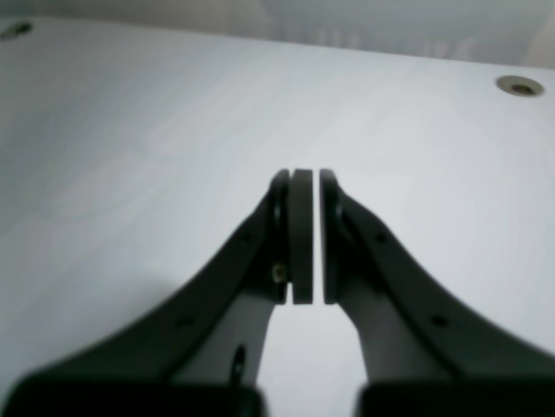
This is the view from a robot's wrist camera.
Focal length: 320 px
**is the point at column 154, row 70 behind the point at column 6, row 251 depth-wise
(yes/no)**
Yes.

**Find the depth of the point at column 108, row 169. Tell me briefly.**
35.1 centimeters.

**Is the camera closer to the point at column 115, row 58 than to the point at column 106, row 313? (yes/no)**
No.

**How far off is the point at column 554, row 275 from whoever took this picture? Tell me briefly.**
Maybe 23.1 centimeters.

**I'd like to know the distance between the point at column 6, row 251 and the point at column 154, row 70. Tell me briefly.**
Around 33.2 centimeters.

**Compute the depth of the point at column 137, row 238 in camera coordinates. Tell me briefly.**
It's about 28.7 centimeters away.

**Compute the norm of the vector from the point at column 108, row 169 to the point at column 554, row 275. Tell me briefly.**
Straight line: 42.5 centimeters.

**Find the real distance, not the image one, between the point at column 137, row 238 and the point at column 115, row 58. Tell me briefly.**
Looks like 38.9 centimeters.

